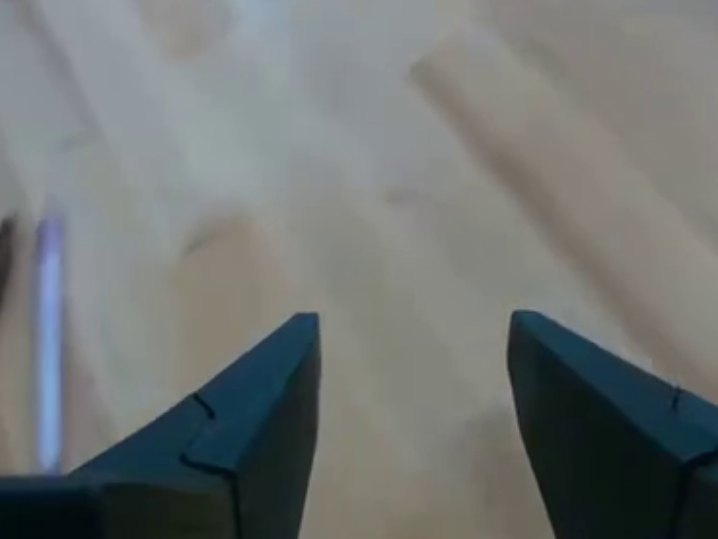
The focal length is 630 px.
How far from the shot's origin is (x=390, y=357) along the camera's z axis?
0.230 metres

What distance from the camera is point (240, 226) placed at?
26.6 centimetres

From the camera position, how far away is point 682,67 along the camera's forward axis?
0.234 metres

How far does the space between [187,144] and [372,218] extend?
0.323 feet

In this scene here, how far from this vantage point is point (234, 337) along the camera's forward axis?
250 millimetres

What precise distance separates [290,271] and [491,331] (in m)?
0.082

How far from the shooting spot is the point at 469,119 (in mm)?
252

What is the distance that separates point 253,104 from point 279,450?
0.234m

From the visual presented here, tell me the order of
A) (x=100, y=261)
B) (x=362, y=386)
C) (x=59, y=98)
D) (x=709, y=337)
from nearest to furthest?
(x=709, y=337) < (x=362, y=386) < (x=100, y=261) < (x=59, y=98)

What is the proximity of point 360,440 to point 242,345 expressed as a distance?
0.060 m

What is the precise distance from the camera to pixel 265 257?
0.258 meters

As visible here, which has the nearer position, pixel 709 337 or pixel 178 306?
pixel 709 337

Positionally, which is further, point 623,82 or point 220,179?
point 220,179

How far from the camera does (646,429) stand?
0.220 feet

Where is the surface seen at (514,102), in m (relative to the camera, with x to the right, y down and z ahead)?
(0.062, -0.067, 0.249)

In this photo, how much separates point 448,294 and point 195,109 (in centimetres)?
15.0

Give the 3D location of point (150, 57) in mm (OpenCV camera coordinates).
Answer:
(-104, -106, 312)

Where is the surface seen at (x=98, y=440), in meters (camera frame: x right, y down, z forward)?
(-0.102, 0.067, 0.252)

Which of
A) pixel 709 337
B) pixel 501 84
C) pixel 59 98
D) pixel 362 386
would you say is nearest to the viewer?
pixel 709 337

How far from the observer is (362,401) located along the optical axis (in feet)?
0.749

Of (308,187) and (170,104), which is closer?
(308,187)

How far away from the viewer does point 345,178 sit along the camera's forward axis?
0.259 m

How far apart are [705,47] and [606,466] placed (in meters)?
0.218
